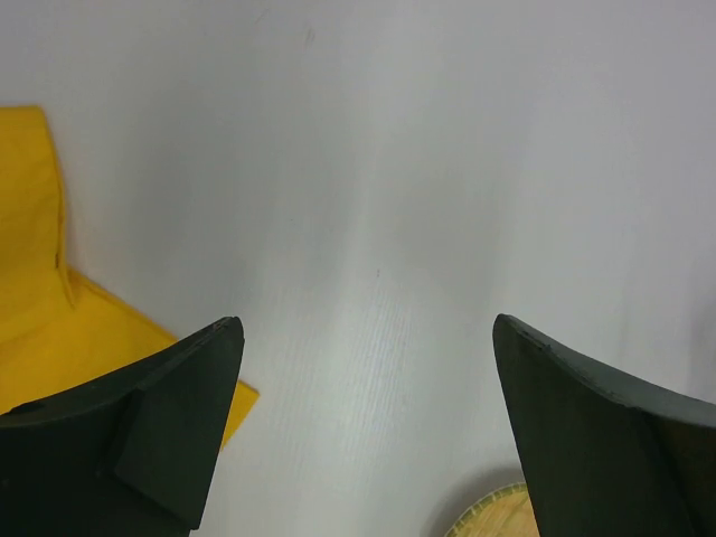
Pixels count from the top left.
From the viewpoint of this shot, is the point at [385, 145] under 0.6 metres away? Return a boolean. True
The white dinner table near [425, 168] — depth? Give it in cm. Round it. 38 centimetres.
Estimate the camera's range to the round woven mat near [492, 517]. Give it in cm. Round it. 41 centimetres.
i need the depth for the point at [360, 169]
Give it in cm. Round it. 36 centimetres.
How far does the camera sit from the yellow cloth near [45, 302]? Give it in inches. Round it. 11 inches.
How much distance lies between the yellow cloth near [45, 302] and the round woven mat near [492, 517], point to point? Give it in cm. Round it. 41 centimetres.
